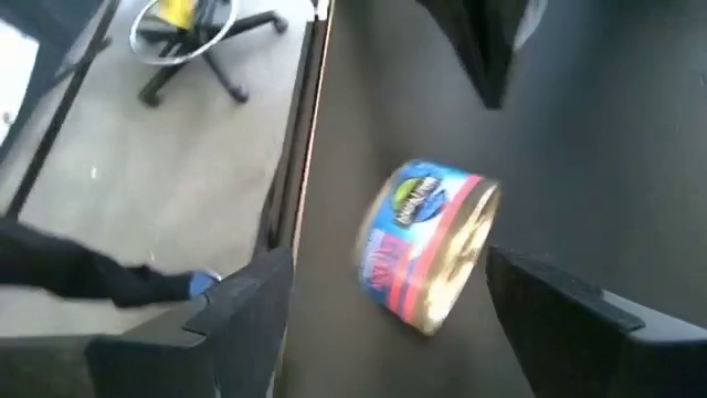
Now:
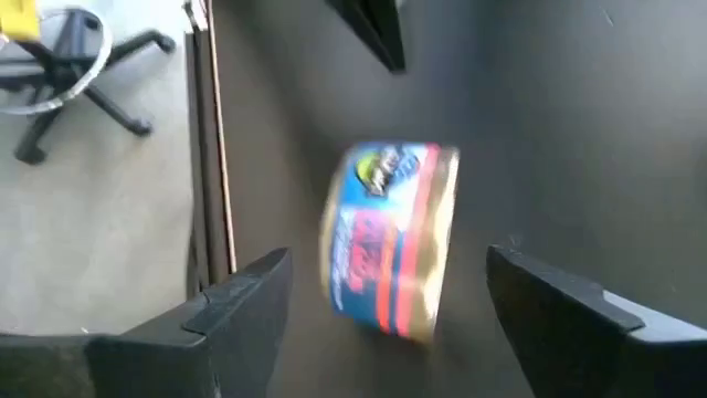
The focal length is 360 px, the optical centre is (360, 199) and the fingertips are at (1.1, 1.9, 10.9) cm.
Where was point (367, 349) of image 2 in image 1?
[384, 328]
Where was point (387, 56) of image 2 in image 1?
[485, 94]
